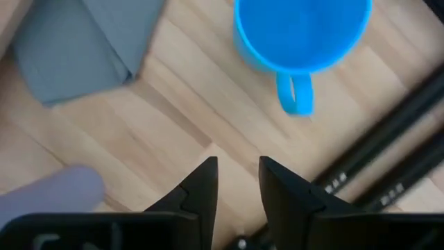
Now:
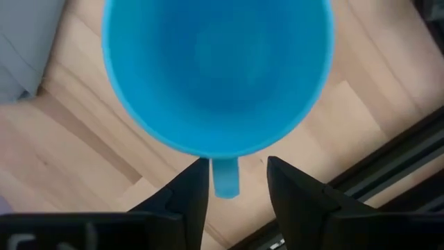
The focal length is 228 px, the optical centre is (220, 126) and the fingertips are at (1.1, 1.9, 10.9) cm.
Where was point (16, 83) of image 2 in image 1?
[124, 67]
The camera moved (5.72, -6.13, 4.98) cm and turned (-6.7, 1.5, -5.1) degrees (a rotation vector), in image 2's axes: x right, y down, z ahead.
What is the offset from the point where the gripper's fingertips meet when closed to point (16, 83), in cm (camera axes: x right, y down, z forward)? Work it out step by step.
In image 1: (124, 67)
Lens distortion: small
Corrected for the turn = (124, 67) rotated by (6.7, -1.5, 5.1) degrees = (120, 27)
Parallax in x = 120 − 16 = 104 px
Pixels from centre = 120 − 220 = -100 px
Depth = (focal length × move right − pixels from centre × move ahead) / parallax = (228 × 5.72 − (-100) × 4.98) / 104 = (1304.16 − (-498)) / 104 = 1802.16 / 104 = 17.3 cm
Right of the camera ≈ -15.7 cm
Down from the camera ≈ -3.3 cm
From the fingertips = (right, down, depth) − fingertips = (-15.7, -3.3, 17.3) − (1.1, 1.9, 10.9) = (-16.8, -5.2, 6.4) cm
Between the fingers? no
